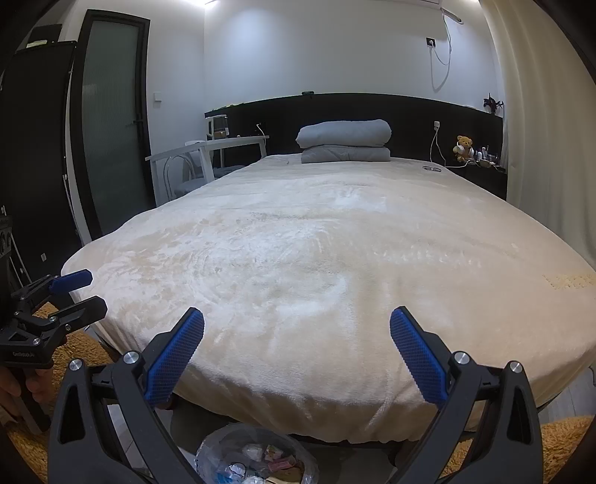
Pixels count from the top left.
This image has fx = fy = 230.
The distance between the camera and pixel (145,185) comes out to 1.47 meters.
Looking at pixel (140,197) and pixel (225,187), what sits nearer the lens is pixel (225,187).
Seen from the camera, pixel (260,310) lies at a depth of 0.28 meters.
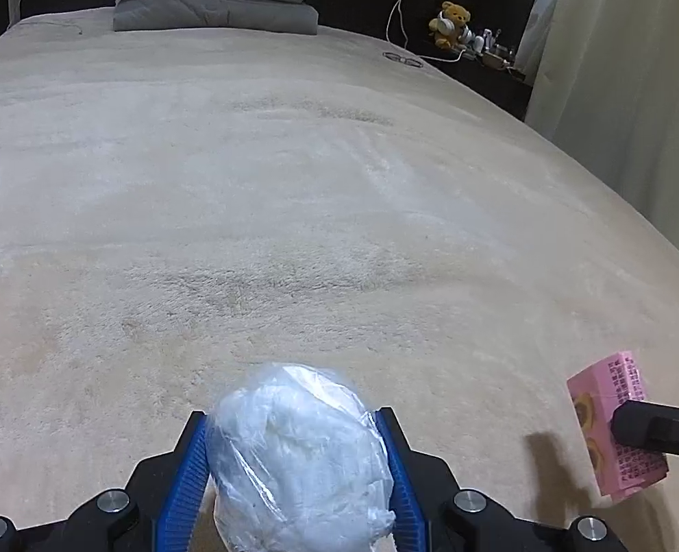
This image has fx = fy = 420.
The distance between the camera and pixel (367,3) comes out to 1.58 meters.
Looking at pixel (392,253) and pixel (63,28), what sits nearer the lens is pixel (392,253).
Seen from the camera, pixel (172,420) lies at a depth of 0.18 meters.
